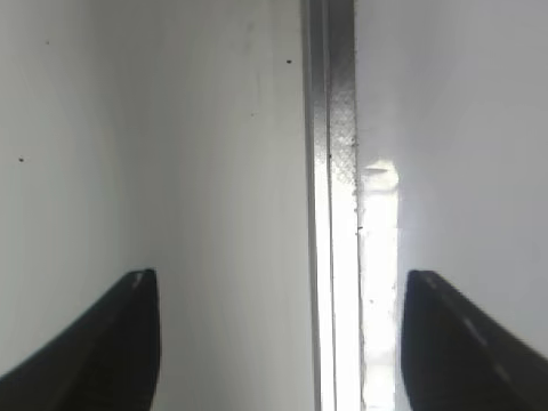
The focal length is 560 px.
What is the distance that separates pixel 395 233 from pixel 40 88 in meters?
0.14

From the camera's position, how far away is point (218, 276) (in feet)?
0.73

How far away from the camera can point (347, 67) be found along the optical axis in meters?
0.20

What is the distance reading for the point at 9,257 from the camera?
22.4 cm

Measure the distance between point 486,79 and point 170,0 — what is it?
0.12 m

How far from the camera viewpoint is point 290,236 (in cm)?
21.8

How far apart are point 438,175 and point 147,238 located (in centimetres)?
11.3

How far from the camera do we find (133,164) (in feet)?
0.69

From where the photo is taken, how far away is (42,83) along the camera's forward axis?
0.20m

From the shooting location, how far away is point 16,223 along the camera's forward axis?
0.22 meters

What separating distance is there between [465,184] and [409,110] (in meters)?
0.04

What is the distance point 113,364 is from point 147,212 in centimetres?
13.0

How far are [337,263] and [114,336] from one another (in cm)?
13.6

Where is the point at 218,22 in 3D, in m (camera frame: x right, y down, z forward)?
(-0.020, -0.065, 0.196)

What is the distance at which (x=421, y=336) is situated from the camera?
0.345 feet

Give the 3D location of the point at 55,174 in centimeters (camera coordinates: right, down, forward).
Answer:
(-8.4, -1.2, 21.4)

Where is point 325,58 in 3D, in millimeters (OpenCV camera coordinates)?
(19, -52, 197)

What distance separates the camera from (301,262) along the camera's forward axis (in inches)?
8.71
